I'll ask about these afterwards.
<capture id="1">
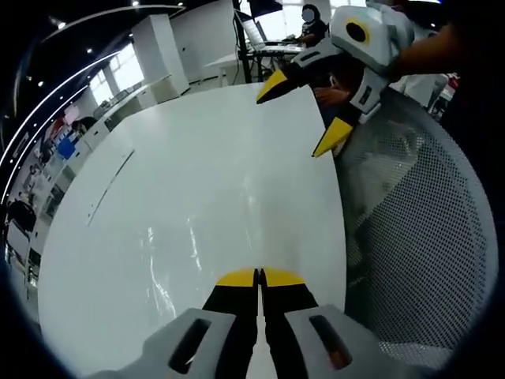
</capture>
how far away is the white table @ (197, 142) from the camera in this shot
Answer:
Roughly 389 mm.
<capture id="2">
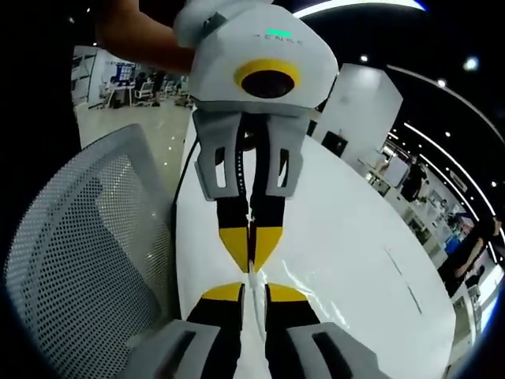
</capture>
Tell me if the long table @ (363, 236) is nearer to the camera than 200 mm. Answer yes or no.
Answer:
No.
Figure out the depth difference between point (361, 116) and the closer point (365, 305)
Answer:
Roughly 1644 mm.
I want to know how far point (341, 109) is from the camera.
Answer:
Roughly 2113 mm.
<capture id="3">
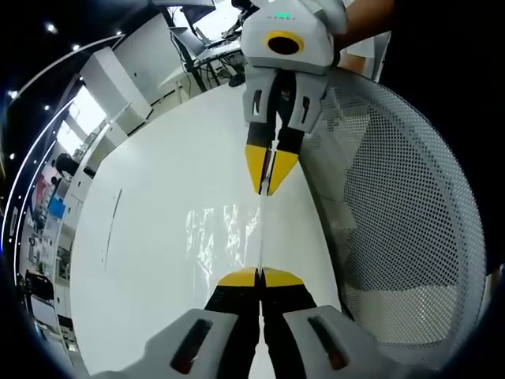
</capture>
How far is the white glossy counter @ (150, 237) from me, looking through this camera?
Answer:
Roughly 311 mm.
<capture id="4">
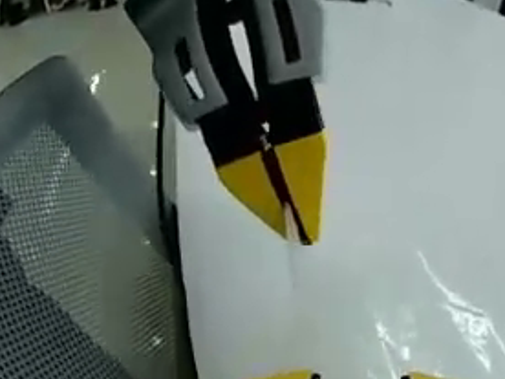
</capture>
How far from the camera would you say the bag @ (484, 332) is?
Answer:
Roughly 227 mm.
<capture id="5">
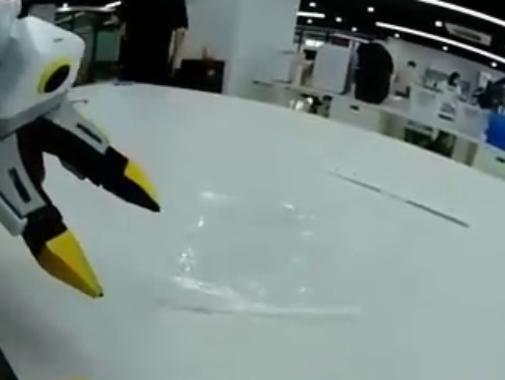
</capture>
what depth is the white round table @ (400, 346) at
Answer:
Roughly 237 mm.
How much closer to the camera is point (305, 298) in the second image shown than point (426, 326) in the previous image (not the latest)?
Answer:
155 mm.
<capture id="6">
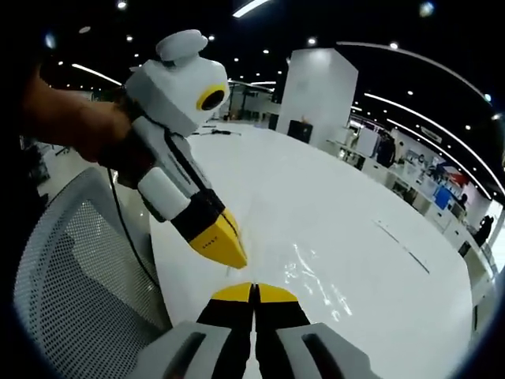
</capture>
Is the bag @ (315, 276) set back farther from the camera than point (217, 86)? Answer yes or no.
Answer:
Yes.
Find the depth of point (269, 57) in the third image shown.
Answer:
Roughly 108 mm.
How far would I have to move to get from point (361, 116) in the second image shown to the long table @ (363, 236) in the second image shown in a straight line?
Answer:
Roughly 2388 mm.
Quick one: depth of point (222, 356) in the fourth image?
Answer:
Roughly 230 mm.
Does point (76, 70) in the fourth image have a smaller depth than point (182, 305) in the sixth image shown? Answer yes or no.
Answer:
No.
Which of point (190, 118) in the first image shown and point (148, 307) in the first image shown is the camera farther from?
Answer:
Point (190, 118) in the first image shown.
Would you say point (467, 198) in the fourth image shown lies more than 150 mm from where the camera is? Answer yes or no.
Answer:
Yes.
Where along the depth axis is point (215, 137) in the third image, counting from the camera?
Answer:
Roughly 415 mm.
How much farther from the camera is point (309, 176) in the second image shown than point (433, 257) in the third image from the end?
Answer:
360 mm.
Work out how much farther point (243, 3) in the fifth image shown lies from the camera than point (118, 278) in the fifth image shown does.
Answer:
Roughly 2044 mm.
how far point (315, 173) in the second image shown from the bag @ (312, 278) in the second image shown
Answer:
Roughly 542 mm.
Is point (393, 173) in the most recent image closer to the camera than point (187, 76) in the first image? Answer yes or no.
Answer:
Yes.
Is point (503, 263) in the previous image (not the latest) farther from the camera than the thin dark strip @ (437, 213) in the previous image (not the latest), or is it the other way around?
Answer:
The thin dark strip @ (437, 213) in the previous image (not the latest).
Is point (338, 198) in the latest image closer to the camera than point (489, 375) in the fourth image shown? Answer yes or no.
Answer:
No.
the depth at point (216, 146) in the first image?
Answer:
Roughly 362 mm.
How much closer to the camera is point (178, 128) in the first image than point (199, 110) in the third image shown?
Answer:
84 mm.
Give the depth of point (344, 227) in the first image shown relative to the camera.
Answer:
Roughly 221 mm.
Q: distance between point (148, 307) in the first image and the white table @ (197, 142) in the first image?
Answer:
Roughly 371 mm.
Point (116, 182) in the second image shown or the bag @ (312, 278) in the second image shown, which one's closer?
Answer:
Point (116, 182) in the second image shown.
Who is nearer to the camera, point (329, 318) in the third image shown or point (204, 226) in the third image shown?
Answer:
Point (329, 318) in the third image shown.
